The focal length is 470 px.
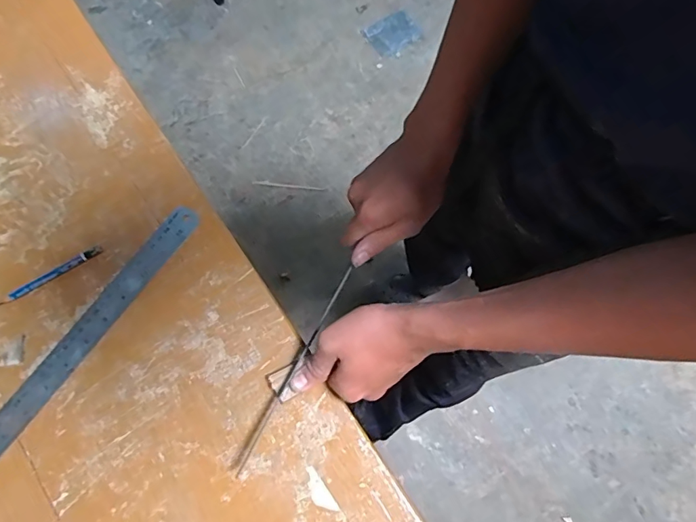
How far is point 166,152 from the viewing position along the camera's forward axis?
47.1cm

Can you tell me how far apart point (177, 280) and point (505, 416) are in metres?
1.014

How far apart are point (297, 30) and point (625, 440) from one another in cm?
146.1

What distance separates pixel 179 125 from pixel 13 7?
0.841 m

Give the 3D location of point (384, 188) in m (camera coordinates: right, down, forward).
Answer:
(0.032, -0.064, 0.418)

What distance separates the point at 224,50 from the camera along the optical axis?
1435mm

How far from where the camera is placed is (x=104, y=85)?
49.1cm

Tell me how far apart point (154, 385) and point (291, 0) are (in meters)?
1.427

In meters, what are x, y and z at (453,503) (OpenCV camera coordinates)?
(0.252, 0.581, 1.134)

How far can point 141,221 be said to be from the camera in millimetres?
453

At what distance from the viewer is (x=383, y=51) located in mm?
1433

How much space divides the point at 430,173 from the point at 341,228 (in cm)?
84.9

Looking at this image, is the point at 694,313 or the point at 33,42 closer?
the point at 694,313

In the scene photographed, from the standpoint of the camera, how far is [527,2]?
37.6 centimetres

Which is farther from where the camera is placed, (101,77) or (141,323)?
(101,77)

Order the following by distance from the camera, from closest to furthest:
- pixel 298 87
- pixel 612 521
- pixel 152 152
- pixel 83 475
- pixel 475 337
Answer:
pixel 475 337 < pixel 83 475 < pixel 152 152 < pixel 612 521 < pixel 298 87

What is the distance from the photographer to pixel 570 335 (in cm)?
30.3

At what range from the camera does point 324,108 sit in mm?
1379

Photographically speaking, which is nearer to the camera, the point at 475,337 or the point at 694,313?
the point at 694,313

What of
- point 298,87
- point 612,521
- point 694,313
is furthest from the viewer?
point 298,87

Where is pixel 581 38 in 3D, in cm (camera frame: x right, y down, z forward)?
(13.2, -12.6, 27.1)

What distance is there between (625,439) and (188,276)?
1190 millimetres

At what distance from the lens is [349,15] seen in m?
1.468
